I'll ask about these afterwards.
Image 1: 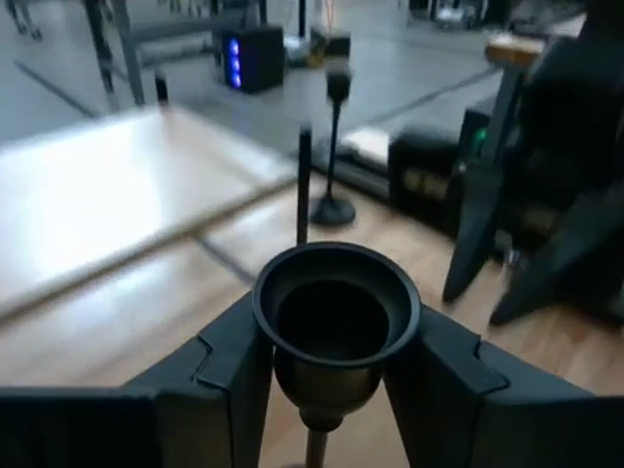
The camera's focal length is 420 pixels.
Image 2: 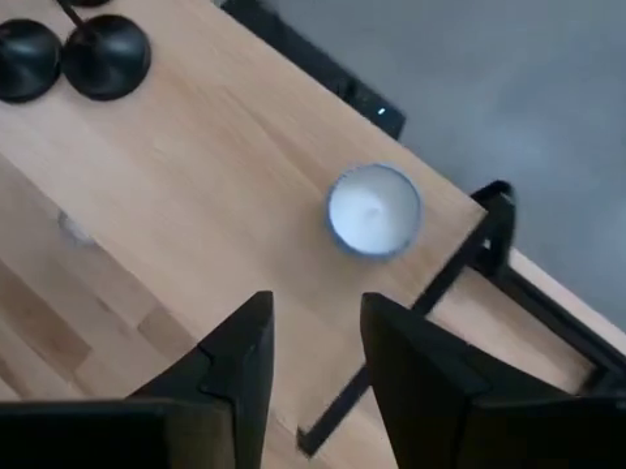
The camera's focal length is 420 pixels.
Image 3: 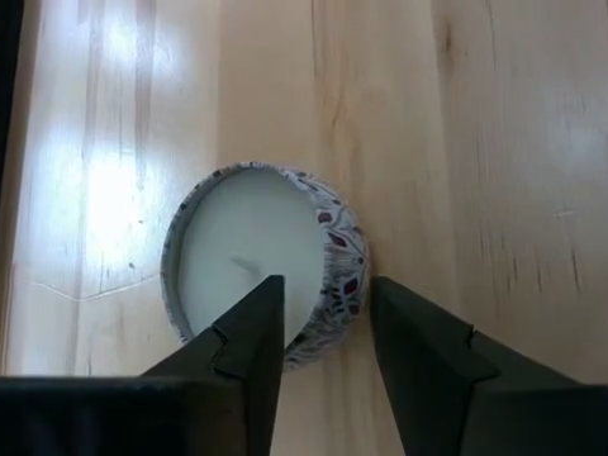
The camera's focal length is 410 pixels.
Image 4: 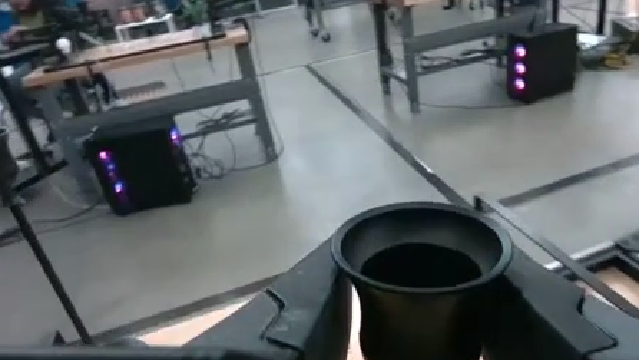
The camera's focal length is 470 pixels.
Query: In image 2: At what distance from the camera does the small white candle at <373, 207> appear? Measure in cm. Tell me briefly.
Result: Looks like 27.4 centimeters.
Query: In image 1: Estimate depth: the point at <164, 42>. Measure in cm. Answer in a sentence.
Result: It's roughly 341.7 centimeters from the lens.
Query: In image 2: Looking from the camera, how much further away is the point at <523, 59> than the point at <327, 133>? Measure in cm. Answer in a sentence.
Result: The point at <523, 59> sits 103.3 centimeters further back.
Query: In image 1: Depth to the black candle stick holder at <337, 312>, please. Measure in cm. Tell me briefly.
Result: Around 10.5 centimeters.
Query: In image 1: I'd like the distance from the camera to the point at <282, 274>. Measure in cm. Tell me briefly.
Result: About 9.8 centimeters.
